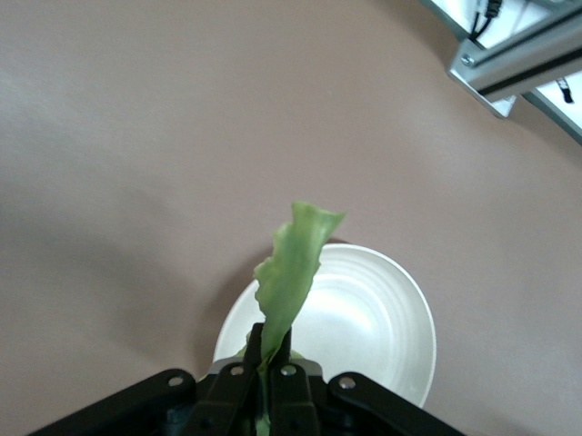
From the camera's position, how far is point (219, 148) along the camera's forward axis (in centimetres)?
28.5

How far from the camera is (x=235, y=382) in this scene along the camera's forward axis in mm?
113

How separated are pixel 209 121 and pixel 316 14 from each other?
135 mm

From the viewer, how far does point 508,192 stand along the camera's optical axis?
0.370 m

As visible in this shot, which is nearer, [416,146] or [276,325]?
[276,325]

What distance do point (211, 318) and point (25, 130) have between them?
19.2 cm

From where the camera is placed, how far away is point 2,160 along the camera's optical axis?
24.3 cm

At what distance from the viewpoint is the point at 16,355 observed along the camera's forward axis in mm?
248

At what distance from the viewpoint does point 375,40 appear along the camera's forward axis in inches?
12.67

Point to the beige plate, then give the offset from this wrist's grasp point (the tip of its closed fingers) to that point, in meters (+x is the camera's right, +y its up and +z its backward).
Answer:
[373,318], offset (0.082, -0.025, -0.154)

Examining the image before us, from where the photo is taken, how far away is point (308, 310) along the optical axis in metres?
0.302

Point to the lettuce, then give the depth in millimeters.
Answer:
(292, 272), 138 millimeters

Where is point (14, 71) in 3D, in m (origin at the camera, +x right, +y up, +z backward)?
(-0.195, 0.105, -0.244)

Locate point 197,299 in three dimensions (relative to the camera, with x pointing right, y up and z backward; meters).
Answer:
(-0.077, -0.062, -0.283)

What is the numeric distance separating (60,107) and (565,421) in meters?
0.591

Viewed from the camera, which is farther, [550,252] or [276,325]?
[550,252]

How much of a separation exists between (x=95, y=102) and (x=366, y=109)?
22.3cm

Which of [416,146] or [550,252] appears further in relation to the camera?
[550,252]

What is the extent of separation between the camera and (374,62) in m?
0.322
